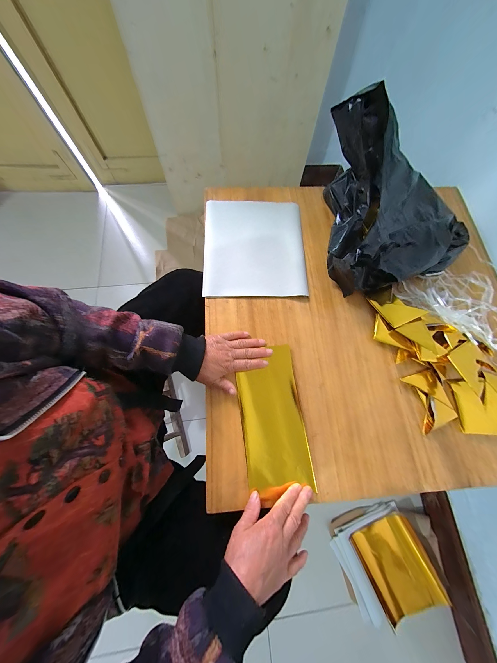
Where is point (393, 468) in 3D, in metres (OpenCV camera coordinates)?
(0.247, 0.234, 0.357)

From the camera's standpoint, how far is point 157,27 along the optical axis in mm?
519

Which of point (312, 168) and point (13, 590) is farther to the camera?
point (312, 168)

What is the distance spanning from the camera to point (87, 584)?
18.7 centimetres

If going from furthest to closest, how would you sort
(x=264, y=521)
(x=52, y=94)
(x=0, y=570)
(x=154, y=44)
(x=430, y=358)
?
(x=52, y=94) > (x=154, y=44) > (x=430, y=358) > (x=264, y=521) > (x=0, y=570)

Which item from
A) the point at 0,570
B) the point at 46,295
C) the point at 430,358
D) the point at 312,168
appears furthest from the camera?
the point at 312,168

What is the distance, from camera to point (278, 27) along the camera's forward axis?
0.595 m

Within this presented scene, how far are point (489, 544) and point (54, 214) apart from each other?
201.5 cm

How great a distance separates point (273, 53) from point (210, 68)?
0.669ft

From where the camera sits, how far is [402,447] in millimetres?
365

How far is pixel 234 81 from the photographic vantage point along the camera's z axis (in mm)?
678

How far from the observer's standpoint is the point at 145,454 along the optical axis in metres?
0.327

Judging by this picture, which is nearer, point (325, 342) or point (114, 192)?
point (325, 342)

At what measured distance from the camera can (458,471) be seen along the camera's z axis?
35.8cm

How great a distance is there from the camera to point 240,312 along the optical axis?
1.399 ft

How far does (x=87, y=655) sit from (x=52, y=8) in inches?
50.42

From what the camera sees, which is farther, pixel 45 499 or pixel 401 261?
pixel 401 261

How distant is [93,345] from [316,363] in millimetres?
368

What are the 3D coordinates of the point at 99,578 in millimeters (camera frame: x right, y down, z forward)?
(-141, 234, 198)

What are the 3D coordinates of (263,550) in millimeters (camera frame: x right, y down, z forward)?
(19, 279, 267)

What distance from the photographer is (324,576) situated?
0.716 metres

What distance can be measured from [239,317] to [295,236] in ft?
0.792

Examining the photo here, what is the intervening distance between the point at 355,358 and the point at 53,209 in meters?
1.433
